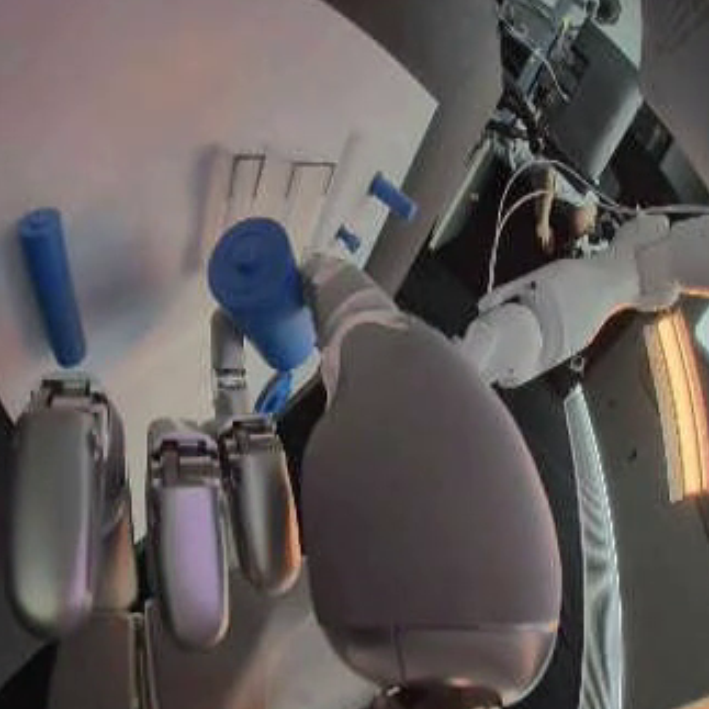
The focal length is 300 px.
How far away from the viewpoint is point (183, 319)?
15.0cm

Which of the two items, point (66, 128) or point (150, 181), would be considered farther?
point (150, 181)

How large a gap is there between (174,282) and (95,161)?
0.224ft

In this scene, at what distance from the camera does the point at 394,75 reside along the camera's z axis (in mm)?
194

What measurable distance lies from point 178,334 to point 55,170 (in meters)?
0.107

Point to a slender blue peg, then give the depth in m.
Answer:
(51, 288), 0.059 m

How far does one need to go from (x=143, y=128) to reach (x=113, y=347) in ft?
0.275

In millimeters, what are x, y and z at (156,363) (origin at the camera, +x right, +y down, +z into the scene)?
(-114, 2, 146)

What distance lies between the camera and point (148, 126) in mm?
77

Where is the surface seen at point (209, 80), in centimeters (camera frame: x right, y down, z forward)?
(-5.1, -8.7, 8.8)

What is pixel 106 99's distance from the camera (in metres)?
0.059

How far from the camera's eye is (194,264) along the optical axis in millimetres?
136

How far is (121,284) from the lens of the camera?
10.0cm

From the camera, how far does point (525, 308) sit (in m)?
0.380

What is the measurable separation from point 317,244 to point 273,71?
0.130 metres

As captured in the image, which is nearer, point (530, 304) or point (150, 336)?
point (150, 336)

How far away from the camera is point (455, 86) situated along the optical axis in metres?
0.317

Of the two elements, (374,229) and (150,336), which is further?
(374,229)
